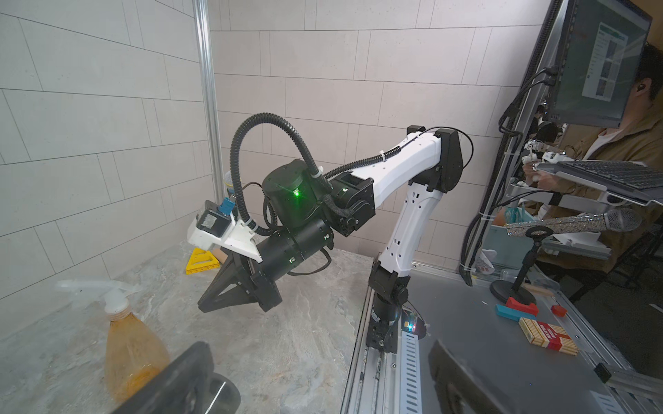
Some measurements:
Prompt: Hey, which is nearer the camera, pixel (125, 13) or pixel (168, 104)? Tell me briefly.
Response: It's pixel (125, 13).

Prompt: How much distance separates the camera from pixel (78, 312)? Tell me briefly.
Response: Approximately 54.1 cm.

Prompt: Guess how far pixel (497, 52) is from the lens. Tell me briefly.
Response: Looks like 58.6 cm.

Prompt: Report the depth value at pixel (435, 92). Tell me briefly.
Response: Roughly 65.7 cm.

